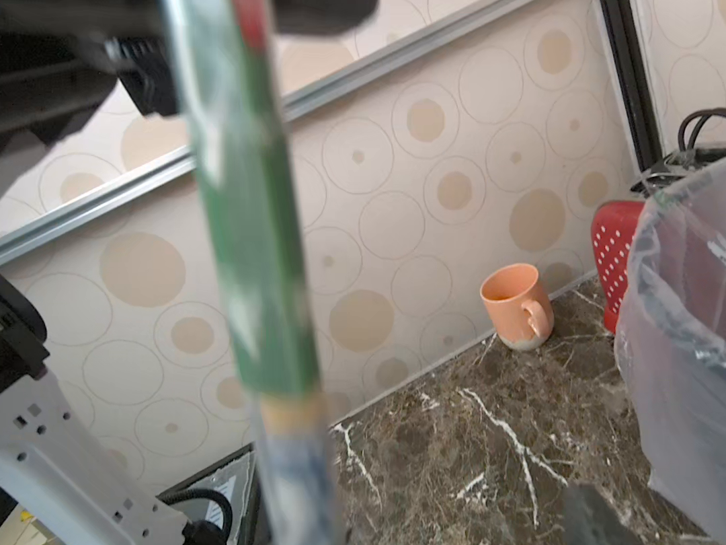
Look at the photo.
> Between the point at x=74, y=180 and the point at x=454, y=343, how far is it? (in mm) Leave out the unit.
588
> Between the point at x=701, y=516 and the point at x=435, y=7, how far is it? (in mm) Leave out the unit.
613
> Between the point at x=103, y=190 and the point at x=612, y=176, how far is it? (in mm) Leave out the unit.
755
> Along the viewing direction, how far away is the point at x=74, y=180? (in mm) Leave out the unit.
660
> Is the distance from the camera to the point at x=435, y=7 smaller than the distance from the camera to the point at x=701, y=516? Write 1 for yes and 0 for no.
0
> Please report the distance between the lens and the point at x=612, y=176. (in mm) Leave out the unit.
707
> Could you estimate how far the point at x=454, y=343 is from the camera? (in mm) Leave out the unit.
789
